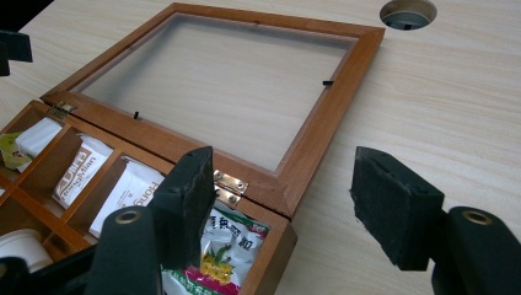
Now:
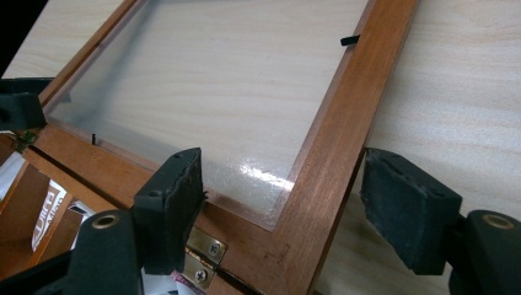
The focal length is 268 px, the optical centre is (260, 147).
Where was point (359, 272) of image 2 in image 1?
[317, 222]
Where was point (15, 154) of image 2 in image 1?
[47, 119]
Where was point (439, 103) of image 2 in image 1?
[373, 129]
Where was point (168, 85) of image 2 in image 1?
[185, 89]
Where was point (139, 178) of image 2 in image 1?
[180, 144]
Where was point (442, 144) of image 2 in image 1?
hidden
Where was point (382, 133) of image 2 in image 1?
[339, 142]
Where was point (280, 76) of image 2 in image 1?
[276, 98]
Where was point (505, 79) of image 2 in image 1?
[407, 121]
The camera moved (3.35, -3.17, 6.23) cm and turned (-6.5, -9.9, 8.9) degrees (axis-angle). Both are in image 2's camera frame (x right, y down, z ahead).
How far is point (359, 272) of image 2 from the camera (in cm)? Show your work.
Match in image 1: (317, 222)
Lens distortion: small
Without the rotation = (317, 222) rotated by (6.5, 9.9, -8.9) degrees = (375, 180)
Disparity in y = 180 − 272 = -92 px
Pixels from centre = 180 − 147 = 33 px
Depth = (focal length × move down − pixels from centre × move ahead) ÷ disparity = (268 × (-3.17) − 33 × 6.23) ÷ (-92) = (-849.56 − 205.59) ÷ (-92) = -1055.15 ÷ (-92) = 11.5 cm
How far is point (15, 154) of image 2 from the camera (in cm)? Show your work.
Match in image 1: (47, 119)
Lens distortion: small
Without the rotation = (47, 119) rotated by (6.5, 9.9, -8.9) degrees = (108, 120)
Disparity in x = 108 − 15 = 93 px
Pixels from centre = 108 − 260 = -152 px
Depth = (focal length × move right − pixels from centre × move ahead) ÷ disparity = (268 × 3.35 − (-152) × 6.23) ÷ 93 = (897.8 − (-946.96)) ÷ 93 = 1844.76 ÷ 93 = 19.8 cm
